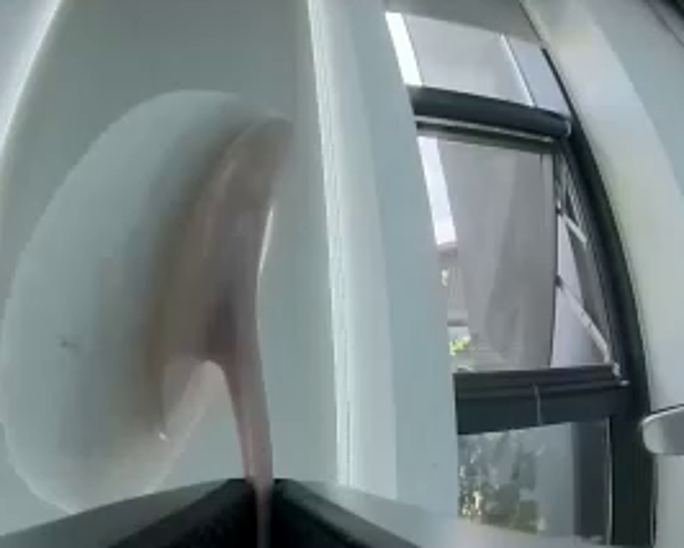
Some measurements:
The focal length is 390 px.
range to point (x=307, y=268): 80.7 cm
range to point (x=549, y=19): 135.4 cm
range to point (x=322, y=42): 99.4 cm
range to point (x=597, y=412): 96.4 cm
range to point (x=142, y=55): 91.8 cm
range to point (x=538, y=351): 125.2 cm
